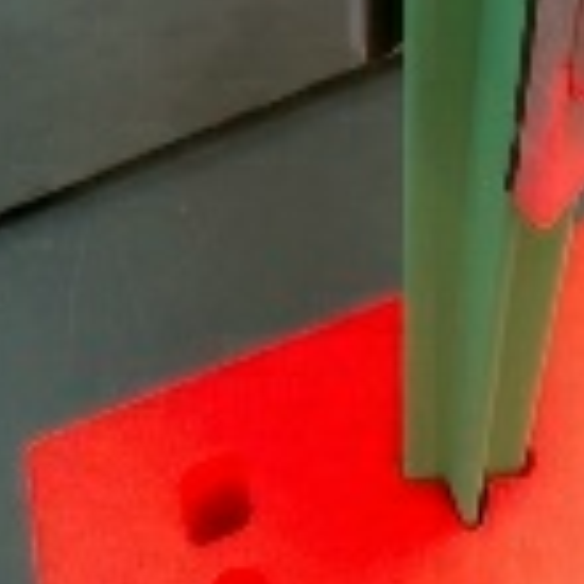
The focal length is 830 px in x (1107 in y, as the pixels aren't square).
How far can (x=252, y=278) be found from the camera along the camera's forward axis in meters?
0.331

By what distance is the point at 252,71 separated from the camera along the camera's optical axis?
14.42 inches

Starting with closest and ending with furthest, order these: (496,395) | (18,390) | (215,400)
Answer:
(496,395), (215,400), (18,390)

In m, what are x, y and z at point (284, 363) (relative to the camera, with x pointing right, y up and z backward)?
(-0.002, -0.016, -0.253)

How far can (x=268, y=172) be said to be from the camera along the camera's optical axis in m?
0.355

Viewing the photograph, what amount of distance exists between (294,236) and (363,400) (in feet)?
0.341

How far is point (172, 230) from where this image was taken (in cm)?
34.6

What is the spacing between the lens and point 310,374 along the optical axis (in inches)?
9.87

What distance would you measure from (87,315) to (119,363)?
22mm

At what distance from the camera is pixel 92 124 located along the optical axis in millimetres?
355

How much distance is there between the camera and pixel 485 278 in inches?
6.25

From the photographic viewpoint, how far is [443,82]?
141mm

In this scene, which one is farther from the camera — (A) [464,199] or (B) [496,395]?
(B) [496,395]

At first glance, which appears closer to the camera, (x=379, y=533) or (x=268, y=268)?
(x=379, y=533)

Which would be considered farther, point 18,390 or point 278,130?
point 278,130

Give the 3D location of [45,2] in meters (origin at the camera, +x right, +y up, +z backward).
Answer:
(-0.096, 0.086, -0.344)

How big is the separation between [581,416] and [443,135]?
11.4cm

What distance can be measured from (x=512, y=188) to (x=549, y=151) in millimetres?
14

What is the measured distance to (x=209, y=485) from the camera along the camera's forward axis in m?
0.247

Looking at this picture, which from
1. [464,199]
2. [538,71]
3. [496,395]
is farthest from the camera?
[496,395]

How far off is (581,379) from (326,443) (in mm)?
77

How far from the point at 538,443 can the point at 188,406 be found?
0.333 ft

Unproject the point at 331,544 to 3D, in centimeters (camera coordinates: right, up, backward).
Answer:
(1.1, -5.1, -22.6)
